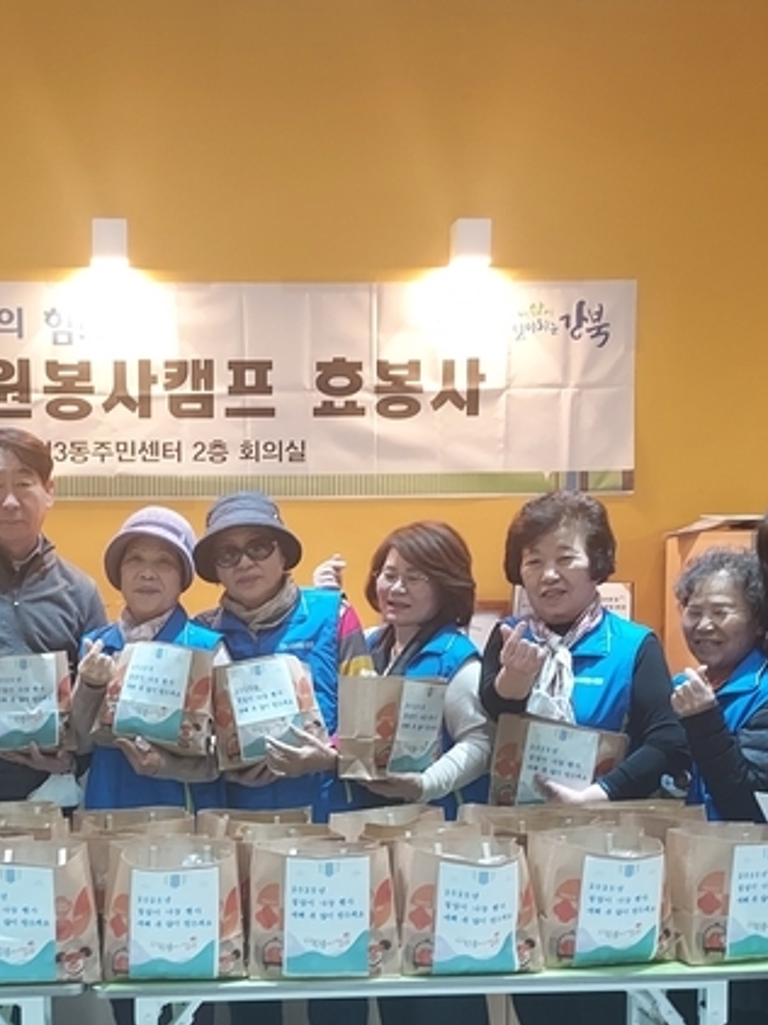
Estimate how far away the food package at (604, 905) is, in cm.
243.0
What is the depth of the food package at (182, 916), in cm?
238.0
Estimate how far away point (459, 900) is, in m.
2.340
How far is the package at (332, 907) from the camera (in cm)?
237.0
